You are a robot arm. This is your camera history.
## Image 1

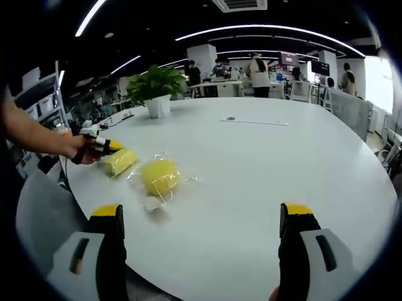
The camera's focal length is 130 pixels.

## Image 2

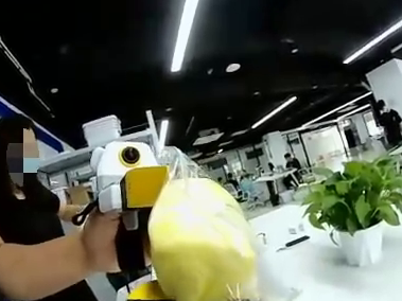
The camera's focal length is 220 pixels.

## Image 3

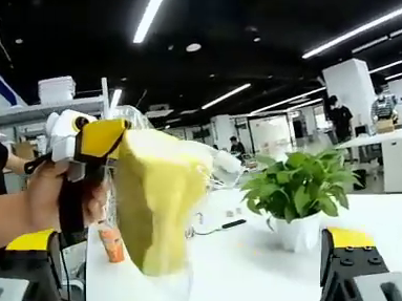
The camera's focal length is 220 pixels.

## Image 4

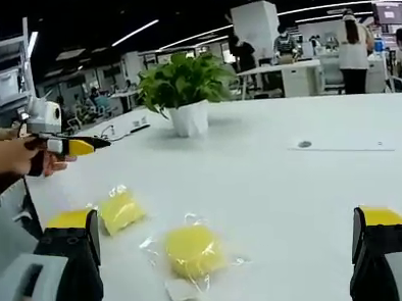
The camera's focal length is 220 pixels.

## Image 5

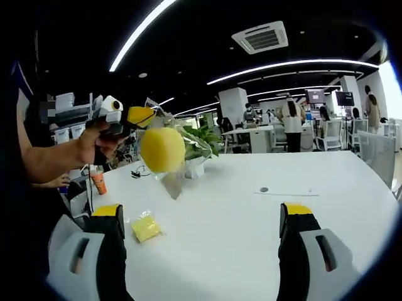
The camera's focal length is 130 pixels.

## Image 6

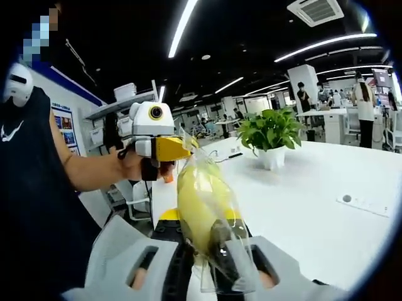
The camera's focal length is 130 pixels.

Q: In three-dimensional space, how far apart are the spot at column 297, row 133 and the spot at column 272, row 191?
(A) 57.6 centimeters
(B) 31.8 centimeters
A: B
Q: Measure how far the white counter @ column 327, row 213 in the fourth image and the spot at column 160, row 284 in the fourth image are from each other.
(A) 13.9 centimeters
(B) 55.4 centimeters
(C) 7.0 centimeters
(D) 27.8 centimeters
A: D
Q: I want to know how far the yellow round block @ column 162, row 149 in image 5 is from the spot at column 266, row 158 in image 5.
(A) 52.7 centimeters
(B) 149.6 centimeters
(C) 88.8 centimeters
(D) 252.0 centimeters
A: C
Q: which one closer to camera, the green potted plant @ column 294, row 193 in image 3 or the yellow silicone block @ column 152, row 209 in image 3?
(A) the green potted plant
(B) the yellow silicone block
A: B
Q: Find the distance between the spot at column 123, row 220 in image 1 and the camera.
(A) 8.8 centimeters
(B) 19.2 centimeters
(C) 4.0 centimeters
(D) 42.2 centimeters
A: B
